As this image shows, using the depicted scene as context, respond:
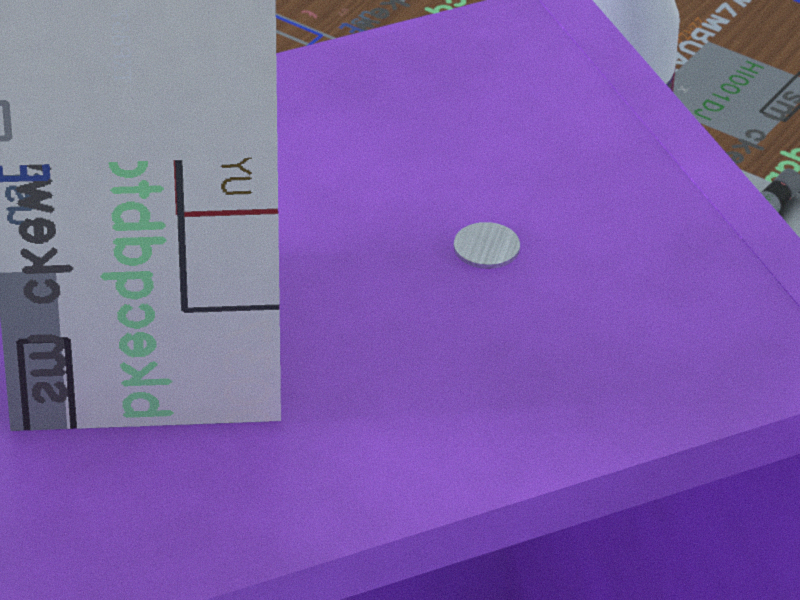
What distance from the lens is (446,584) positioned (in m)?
1.154

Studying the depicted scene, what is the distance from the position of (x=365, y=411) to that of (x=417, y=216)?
86mm

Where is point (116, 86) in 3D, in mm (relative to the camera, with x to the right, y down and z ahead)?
(-69, -52, 765)

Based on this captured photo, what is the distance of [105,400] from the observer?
832 millimetres

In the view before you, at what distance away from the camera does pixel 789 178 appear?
143.4 centimetres

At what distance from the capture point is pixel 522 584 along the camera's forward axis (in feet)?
3.774

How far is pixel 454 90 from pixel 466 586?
0.868ft

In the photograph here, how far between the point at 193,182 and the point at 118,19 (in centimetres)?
5.3

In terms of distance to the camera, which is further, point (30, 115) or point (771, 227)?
point (771, 227)

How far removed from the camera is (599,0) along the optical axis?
4.202 ft

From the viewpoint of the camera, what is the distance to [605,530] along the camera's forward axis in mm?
1061

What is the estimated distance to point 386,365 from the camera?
0.860 metres

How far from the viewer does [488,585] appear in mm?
1165

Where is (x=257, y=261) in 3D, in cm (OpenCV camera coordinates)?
(-3.7, -1.0, 80.4)

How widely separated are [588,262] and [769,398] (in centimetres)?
7.4

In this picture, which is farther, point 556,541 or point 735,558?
point 556,541

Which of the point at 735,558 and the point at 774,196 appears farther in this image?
the point at 774,196
